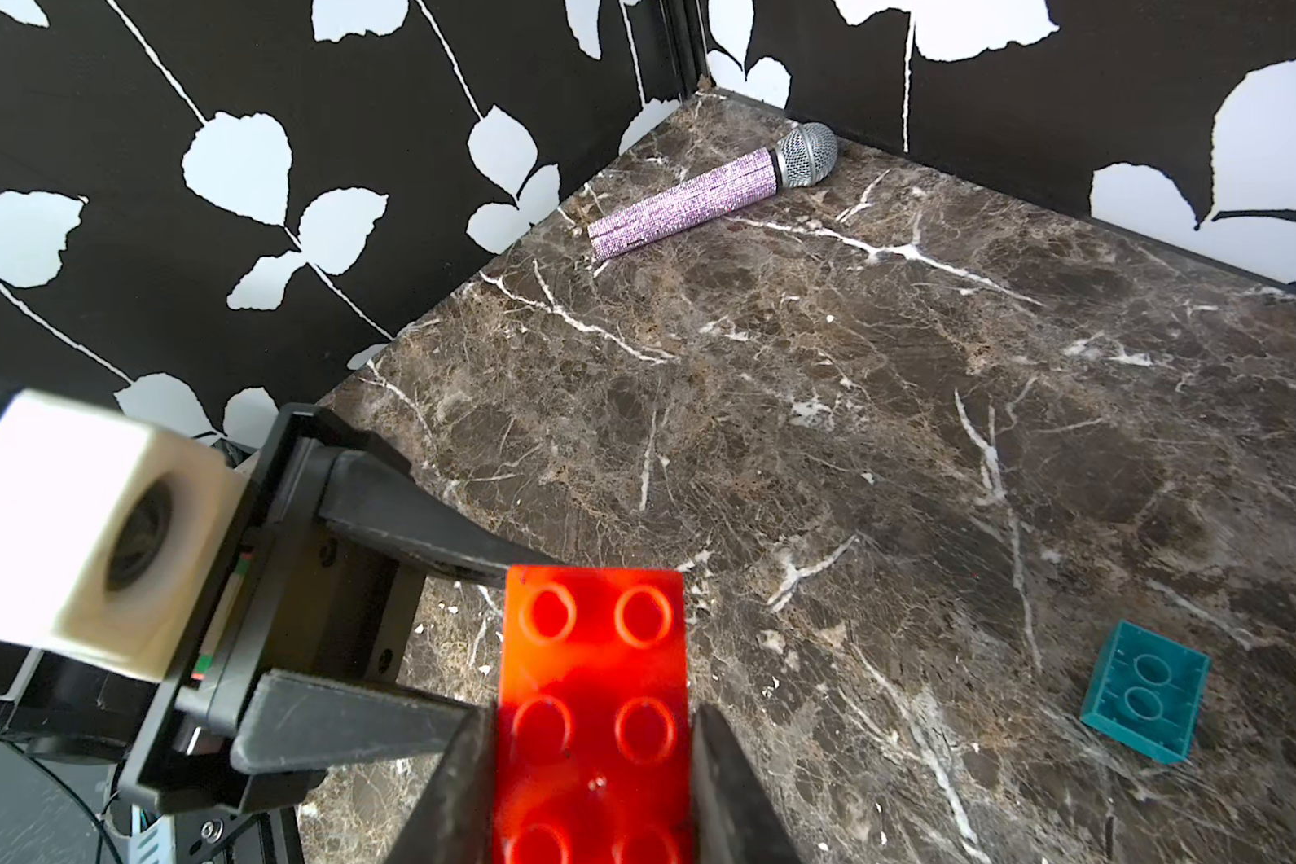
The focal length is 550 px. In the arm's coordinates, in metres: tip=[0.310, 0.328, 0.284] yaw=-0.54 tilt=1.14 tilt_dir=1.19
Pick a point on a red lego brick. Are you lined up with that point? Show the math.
Red lego brick: pixel (593, 831)
Where the gripper would land, going straight down: (586, 735)
Gap right in the picture: about 0.003 m
Gap up in the picture: about -0.013 m
Picture right, in the arm's axes = (cos(yaw), sin(yaw)) = (cos(-0.54), sin(-0.54)) = (0.858, -0.514)
Picture up, in the arm's axes = (-sin(yaw), cos(yaw)) = (0.514, 0.858)
Move = gap right * picture right + gap up * picture up = 0.003 * (0.858, -0.514) + (-0.013) * (0.514, 0.858) = (-0.004, -0.013) m
New position = tip + move = (0.310, 0.328) + (-0.004, -0.013) = (0.306, 0.315) m
Length of the move = sqrt((-0.004)^2 + (-0.013)^2) = 0.014 m
Lined up (within 0.02 m)? 0.014 < 0.02, so yes
